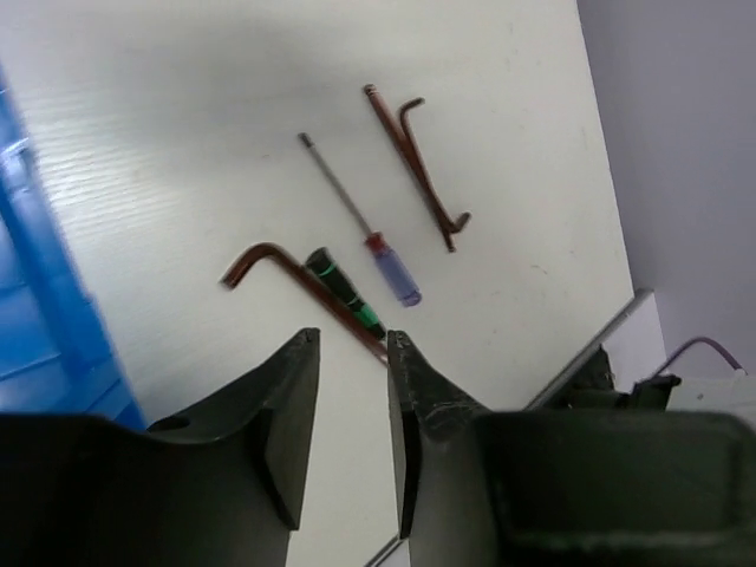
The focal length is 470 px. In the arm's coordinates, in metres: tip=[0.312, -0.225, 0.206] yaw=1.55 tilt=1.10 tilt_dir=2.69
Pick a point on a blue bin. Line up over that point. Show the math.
Blue bin: pixel (59, 365)
Going straight down, the gripper lands at: (175, 327)
Error right in the image ≈ -0.063 m
Error up in the image ≈ -0.021 m
Image right, in the arm's axes = (cos(yaw), sin(yaw)) = (cos(1.55), sin(1.55)) = (0.021, 1.000)
Image up, in the arm's axes = (-sin(yaw), cos(yaw)) = (-1.000, 0.021)
Move = error right · image right + error up · image up = -0.063 · (0.021, 1.000) + (-0.021) · (-1.000, 0.021) = (0.020, -0.063) m
Target = tip + move = (0.312, -0.225) + (0.020, -0.063) = (0.332, -0.288) m
Distance to move = √(0.020² + (-0.063)²) = 0.066 m
Already lined up (within 0.02 m)? 0.066 ≥ 0.02, so no
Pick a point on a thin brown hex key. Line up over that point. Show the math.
Thin brown hex key: pixel (261, 251)
Going straight down, the gripper lands at: (175, 327)
Error right in the image ≈ 0.057 m
Error up in the image ≈ 0.054 m
Image right, in the arm's axes = (cos(yaw), sin(yaw)) = (cos(1.55), sin(1.55)) = (0.021, 1.000)
Image up, in the arm's axes = (-sin(yaw), cos(yaw)) = (-1.000, 0.021)
Move = error right · image right + error up · image up = 0.057 · (0.021, 1.000) + 0.054 · (-1.000, 0.021) = (-0.053, 0.058) m
Target = tip + move = (0.312, -0.225) + (-0.053, 0.058) = (0.259, -0.167) m
Distance to move = √((-0.053)² + 0.058²) = 0.079 m
Already lined up (within 0.02 m)? 0.079 ≥ 0.02, so no
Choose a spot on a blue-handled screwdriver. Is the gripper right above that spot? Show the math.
Blue-handled screwdriver: pixel (390, 265)
Going straight down, the gripper lands at: (175, 327)
Error right in the image ≈ 0.171 m
Error up in the image ≈ 0.052 m
Image right, in the arm's axes = (cos(yaw), sin(yaw)) = (cos(1.55), sin(1.55)) = (0.021, 1.000)
Image up, in the arm's axes = (-sin(yaw), cos(yaw)) = (-1.000, 0.021)
Move = error right · image right + error up · image up = 0.171 · (0.021, 1.000) + 0.052 · (-1.000, 0.021) = (-0.048, 0.172) m
Target = tip + move = (0.312, -0.225) + (-0.048, 0.172) = (0.264, -0.053) m
Distance to move = √((-0.048)² + 0.172²) = 0.179 m
Lined up (within 0.02 m)? 0.179 ≥ 0.02, so no
